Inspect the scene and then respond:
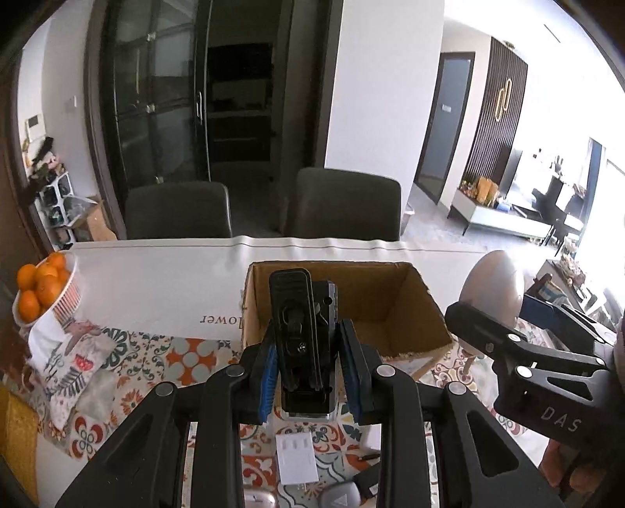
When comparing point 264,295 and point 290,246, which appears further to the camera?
point 290,246

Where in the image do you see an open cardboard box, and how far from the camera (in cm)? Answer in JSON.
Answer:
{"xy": [395, 308], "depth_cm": 37.9}

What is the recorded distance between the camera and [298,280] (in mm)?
93

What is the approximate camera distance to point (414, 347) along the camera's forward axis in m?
0.32

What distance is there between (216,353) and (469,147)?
2870 mm

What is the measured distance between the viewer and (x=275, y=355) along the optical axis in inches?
3.69

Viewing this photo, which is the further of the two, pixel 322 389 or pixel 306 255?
pixel 306 255

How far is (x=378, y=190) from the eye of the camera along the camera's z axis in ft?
2.45

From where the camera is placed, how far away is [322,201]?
0.75 m

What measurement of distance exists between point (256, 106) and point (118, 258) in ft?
9.73

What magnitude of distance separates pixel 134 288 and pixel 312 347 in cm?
52.7

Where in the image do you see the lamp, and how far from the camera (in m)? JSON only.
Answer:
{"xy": [492, 289], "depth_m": 0.106}

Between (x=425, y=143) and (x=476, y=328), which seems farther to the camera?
(x=425, y=143)

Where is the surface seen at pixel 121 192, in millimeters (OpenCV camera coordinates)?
(-1386, -539, 1303)

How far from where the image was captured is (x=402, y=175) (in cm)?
138.6

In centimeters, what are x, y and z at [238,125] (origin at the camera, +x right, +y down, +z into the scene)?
(-92.7, -182.8, 265.7)

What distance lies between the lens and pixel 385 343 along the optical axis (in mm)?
390

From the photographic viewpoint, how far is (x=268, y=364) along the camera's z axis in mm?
84

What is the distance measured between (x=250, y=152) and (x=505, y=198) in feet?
11.24
